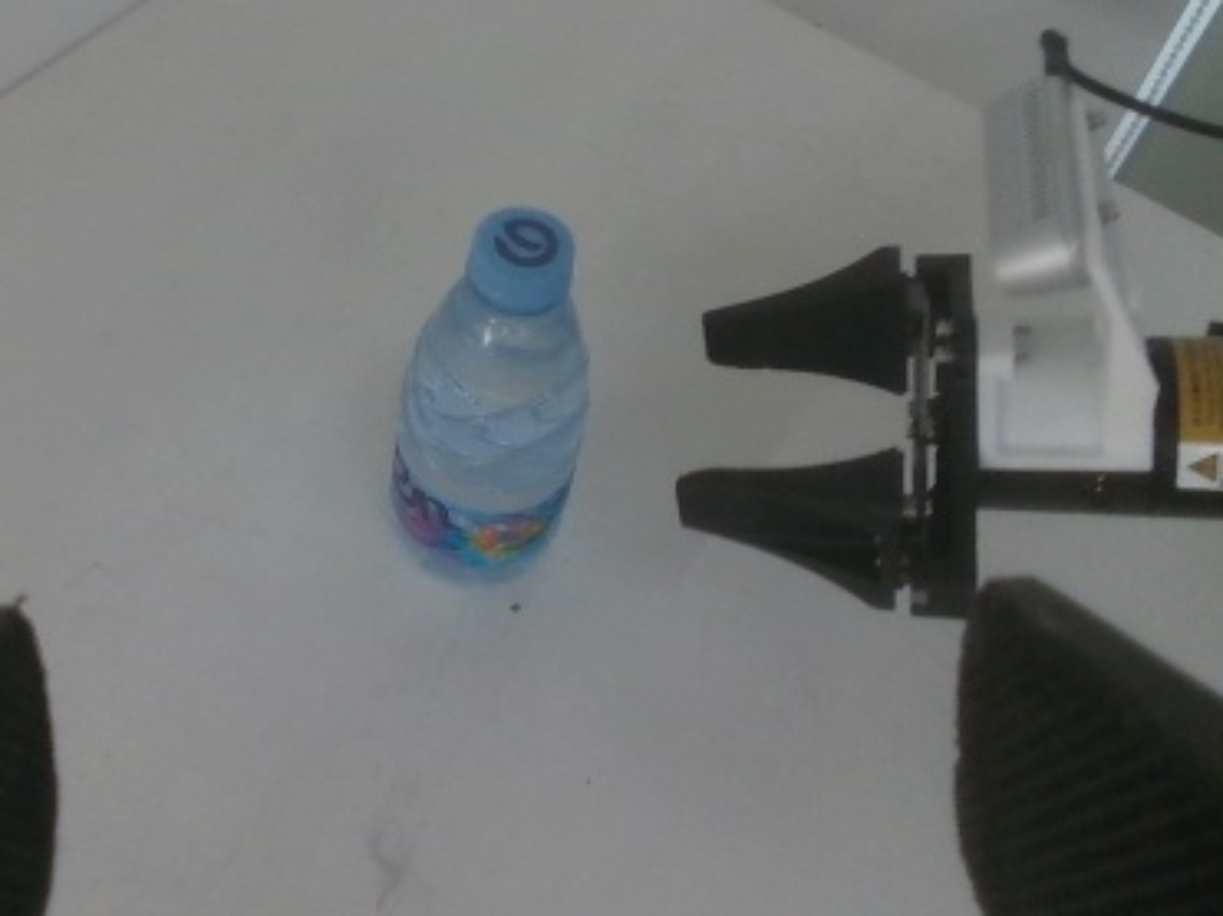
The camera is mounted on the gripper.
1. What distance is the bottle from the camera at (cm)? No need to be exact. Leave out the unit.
48
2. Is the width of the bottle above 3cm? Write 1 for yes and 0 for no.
1
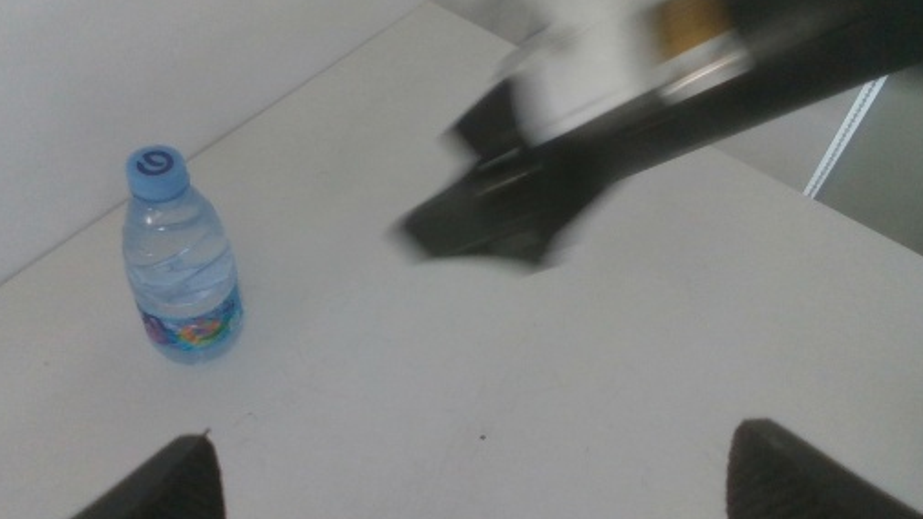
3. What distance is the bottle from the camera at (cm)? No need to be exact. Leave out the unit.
49
